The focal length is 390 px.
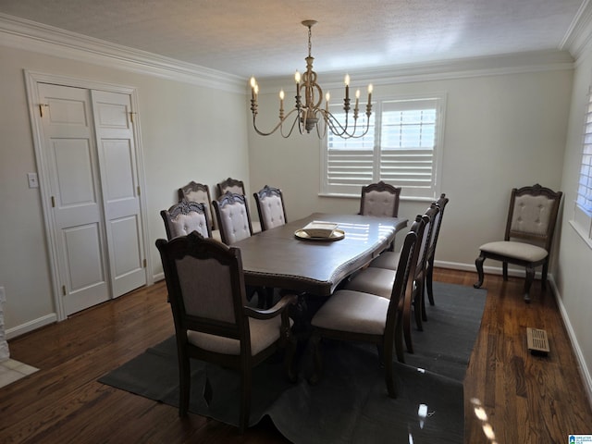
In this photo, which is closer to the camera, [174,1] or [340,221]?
[174,1]

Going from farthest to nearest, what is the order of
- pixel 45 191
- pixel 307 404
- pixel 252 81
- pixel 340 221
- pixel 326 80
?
pixel 326 80, pixel 340 221, pixel 45 191, pixel 252 81, pixel 307 404

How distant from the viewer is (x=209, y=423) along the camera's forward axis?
208 cm

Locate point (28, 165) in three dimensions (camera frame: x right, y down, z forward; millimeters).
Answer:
(-2096, -445, 3051)

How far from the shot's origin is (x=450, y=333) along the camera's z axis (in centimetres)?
304

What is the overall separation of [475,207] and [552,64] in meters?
1.59

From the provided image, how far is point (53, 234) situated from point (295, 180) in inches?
119

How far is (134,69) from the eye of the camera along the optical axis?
3863 mm

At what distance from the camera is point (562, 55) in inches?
150

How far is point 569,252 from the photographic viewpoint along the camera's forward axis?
329 centimetres

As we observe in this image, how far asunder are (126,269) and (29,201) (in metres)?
1.17

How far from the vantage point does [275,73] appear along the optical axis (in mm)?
4879

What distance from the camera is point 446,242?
15.1 ft

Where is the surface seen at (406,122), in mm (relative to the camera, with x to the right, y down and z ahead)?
(1311, -1180, 4625)

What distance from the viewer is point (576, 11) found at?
268 centimetres

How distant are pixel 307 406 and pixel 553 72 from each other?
13.0 feet

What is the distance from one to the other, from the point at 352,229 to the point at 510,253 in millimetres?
1628

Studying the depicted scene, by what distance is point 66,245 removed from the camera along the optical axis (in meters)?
3.38

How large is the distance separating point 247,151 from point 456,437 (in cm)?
452

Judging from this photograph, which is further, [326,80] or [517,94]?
[326,80]

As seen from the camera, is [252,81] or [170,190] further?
[170,190]

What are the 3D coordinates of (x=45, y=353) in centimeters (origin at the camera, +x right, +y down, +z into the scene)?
(-181, 95, 282)

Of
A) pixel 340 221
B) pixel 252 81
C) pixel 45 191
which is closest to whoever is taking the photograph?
pixel 252 81
